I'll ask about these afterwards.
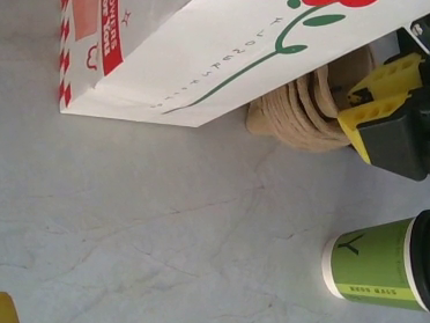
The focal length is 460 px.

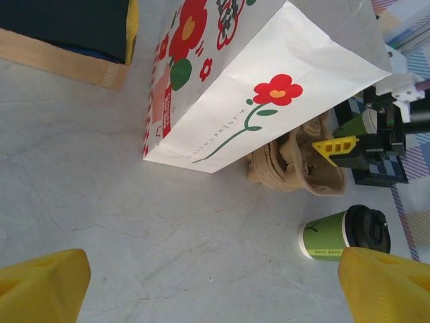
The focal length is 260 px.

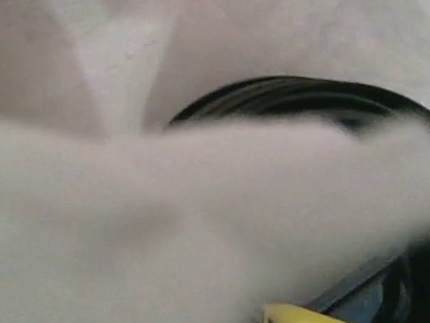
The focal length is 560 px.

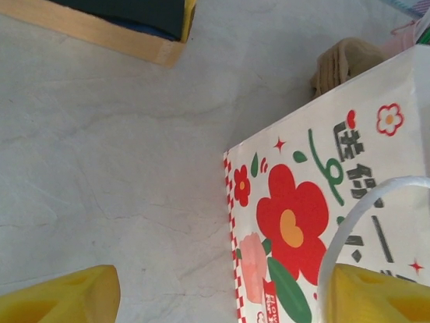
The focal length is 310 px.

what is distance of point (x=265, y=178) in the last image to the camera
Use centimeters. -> 30.2cm
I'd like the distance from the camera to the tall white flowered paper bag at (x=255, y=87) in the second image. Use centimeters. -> 21.7cm
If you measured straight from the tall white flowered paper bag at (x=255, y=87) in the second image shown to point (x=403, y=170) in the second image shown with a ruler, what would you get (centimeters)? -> 68.1cm
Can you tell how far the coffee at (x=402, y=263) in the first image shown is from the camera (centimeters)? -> 36.2cm
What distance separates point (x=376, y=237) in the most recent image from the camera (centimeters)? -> 17.7cm
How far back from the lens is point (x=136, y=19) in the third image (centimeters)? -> 17.4cm
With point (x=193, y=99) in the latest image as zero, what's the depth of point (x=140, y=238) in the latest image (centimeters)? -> -6.1cm
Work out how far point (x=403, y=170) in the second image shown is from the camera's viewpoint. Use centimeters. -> 69.7cm
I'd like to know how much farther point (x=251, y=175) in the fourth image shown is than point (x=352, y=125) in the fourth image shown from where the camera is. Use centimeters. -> 12.8cm
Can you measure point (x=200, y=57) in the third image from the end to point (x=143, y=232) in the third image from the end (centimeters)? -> 21.5cm
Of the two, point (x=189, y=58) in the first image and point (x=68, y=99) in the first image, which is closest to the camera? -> point (x=189, y=58) in the first image
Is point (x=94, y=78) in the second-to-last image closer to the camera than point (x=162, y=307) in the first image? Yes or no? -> yes
